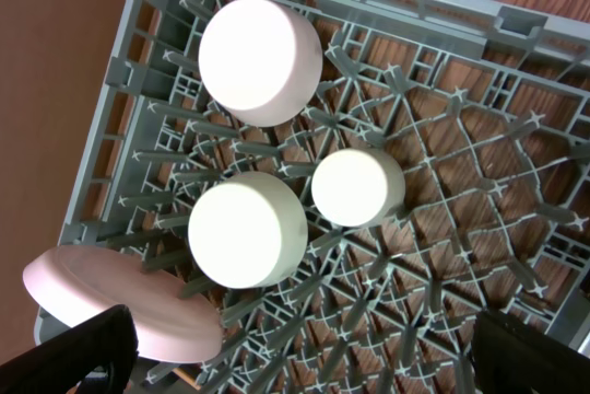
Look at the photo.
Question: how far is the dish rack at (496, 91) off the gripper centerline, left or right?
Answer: 17 cm to the right.

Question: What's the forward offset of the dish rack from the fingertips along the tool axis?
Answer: 26 cm.

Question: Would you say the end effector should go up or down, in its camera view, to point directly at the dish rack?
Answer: Up.

